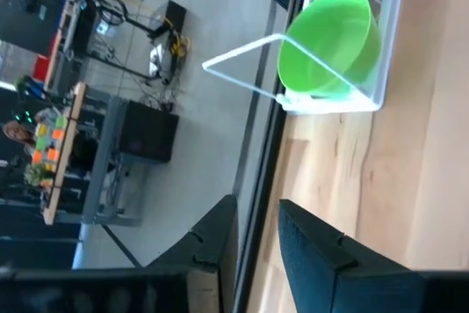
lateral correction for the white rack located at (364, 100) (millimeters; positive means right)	132
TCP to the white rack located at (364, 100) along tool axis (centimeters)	21.5
